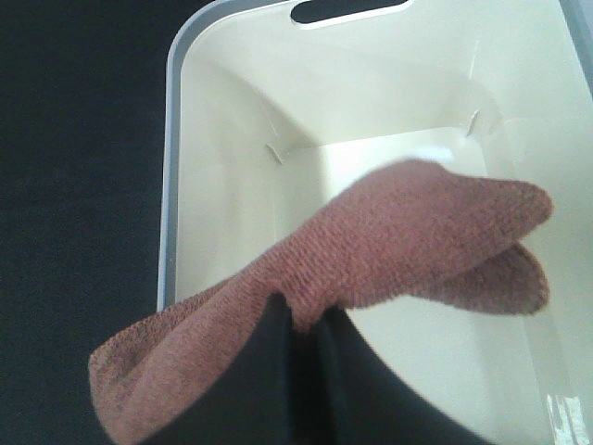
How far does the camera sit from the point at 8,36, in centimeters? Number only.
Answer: 63.0
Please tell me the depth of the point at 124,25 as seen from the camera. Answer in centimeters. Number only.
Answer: 60.2
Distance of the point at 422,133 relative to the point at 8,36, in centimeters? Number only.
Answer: 56.0
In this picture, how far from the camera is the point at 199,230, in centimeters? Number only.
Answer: 30.8
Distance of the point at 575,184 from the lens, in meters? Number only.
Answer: 0.307
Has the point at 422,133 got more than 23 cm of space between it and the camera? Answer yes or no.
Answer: Yes
